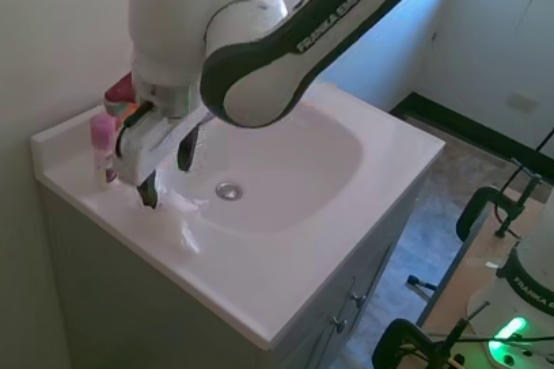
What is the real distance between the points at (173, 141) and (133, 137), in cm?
9.0
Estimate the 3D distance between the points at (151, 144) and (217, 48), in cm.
17.1
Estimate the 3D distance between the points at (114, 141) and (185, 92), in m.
0.100
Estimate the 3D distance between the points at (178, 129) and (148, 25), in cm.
17.2
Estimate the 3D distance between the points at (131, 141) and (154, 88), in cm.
6.6
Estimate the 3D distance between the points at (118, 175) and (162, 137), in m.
0.071
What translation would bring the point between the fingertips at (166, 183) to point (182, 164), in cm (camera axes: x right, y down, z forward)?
2.2, -2.9, 1.8
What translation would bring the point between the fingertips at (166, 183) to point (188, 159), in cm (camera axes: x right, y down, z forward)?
3.2, -3.6, 0.4
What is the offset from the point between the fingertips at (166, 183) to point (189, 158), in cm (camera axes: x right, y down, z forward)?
3.4, -3.9, 0.6
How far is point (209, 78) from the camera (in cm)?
52.0
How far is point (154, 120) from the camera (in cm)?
63.7
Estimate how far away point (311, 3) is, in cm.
47.6
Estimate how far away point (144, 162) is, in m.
0.648
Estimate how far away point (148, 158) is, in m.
0.654
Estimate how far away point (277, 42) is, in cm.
49.0
